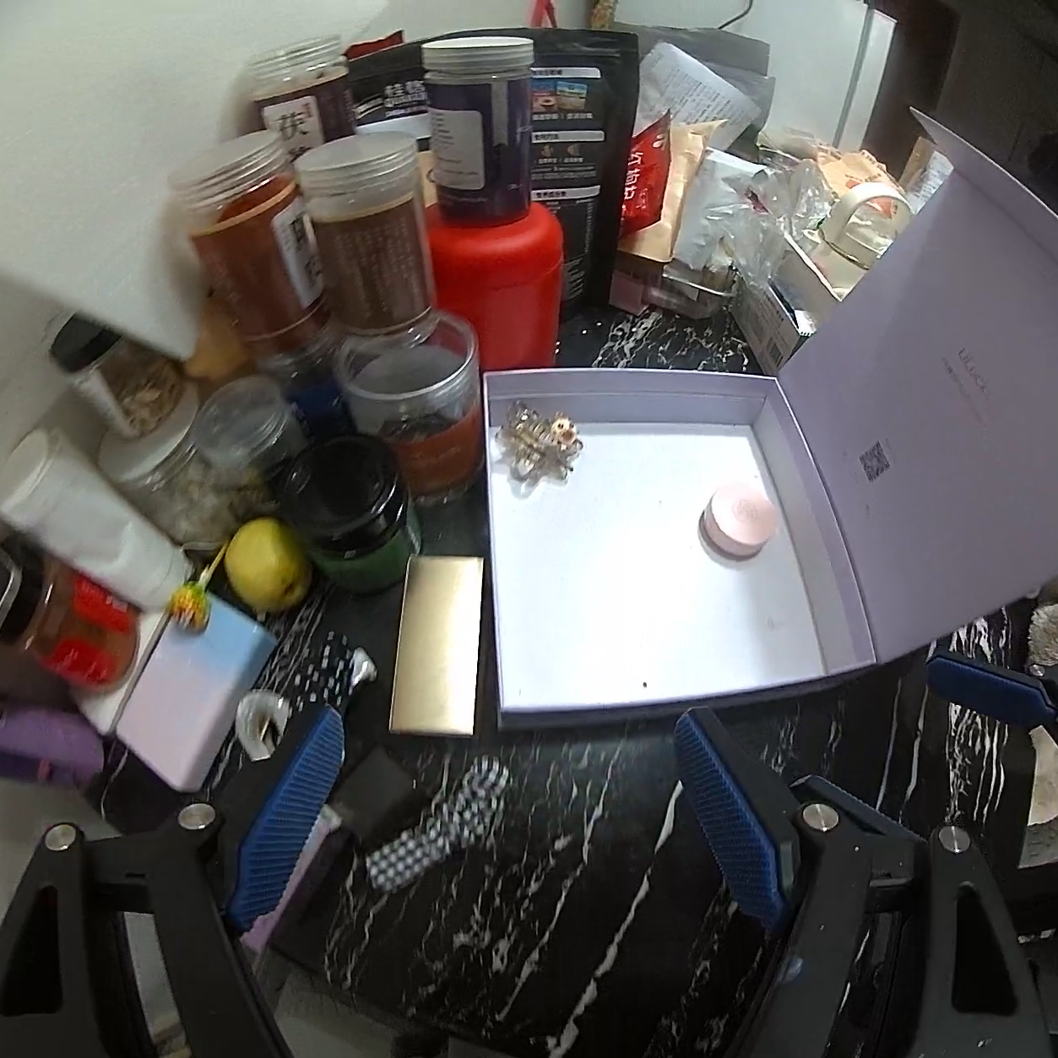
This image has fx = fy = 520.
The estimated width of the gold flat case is 4.5 cm.
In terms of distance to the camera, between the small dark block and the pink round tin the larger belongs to the pink round tin.
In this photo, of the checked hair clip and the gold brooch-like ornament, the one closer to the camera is the checked hair clip.
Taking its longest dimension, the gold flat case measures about 10.1 cm.
